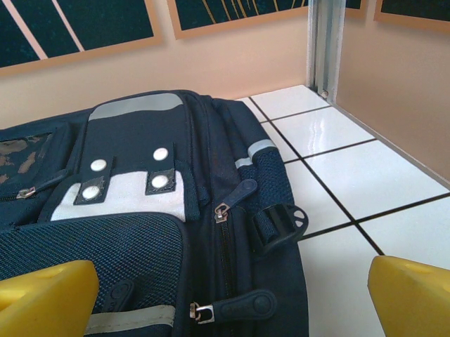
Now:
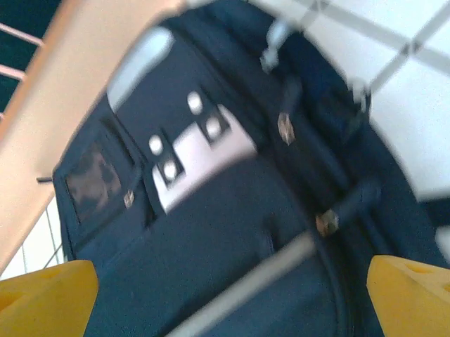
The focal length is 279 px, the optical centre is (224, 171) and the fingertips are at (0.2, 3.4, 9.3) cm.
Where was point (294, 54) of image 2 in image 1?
[264, 166]
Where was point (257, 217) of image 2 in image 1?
[134, 268]
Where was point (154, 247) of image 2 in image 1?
[2, 242]
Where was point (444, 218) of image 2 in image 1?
out of view
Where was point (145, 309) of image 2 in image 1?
out of view
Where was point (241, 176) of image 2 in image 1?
[150, 226]
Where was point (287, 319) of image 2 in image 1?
out of view
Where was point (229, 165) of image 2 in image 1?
[148, 213]
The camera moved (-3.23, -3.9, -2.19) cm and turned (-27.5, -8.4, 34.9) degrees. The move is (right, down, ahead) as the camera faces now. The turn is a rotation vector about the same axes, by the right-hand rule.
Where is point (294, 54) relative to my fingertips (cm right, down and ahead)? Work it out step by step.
In image 1: (264, 166)
Lens distortion: small
With the camera's turn undone = (264, 166) rotated by (27.5, 8.4, -34.9) degrees = (257, -16)
Parallax in y = -16 - 54 = -70 px
Pixels from centre = -16 - 171 = -187 px
Depth = (focal length * move down - pixels from centre * move ahead) / parallax = (279 * (-3.9) - (-187) * (-2.19)) / (-70) = (-1088.1 - 409.53) / (-70) = -1497.63 / (-70) = 21.4 cm
Right of the camera = (x - centre x) * depth / focal length = (294 - 224) * 21.4 / 279 = 5.4 cm
Down from the camera = (y - centre y) * depth / focal length = (54 - 171) * 21.4 / 279 = -9.0 cm
Offset = (right, down, depth) - fingertips = (5.4, -9.0, 21.4) - (0.2, 3.4, 9.3) = (5.2, -12.4, 12.1) cm
Would the fingertips close on that exact spot? no
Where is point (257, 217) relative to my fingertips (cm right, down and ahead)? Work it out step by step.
In image 1: (134, 268)
Lens distortion: small
With the camera's turn undone = (134, 268) rotated by (27.5, 8.4, -34.9) degrees = (207, 156)
Parallax in y = 156 - 217 = -61 px
Pixels from centre = 156 - 171 = -15 px
Depth = (focal length * move down - pixels from centre * move ahead) / parallax = (279 * (-3.9) - (-15) * (-2.19)) / (-61) = (-1088.1 - 32.85) / (-61) = -1120.95 / (-61) = 18.4 cm
Right of the camera = (x - centre x) * depth / focal length = (257 - 224) * 18.4 / 279 = 2.2 cm
Down from the camera = (y - centre y) * depth / focal length = (217 - 171) * 18.4 / 279 = 3.0 cm
Offset = (right, down, depth) - fingertips = (2.2, 3.0, 18.4) - (0.2, 3.4, 9.3) = (2.0, -0.4, 9.1) cm
Would the fingertips close on that exact spot? no
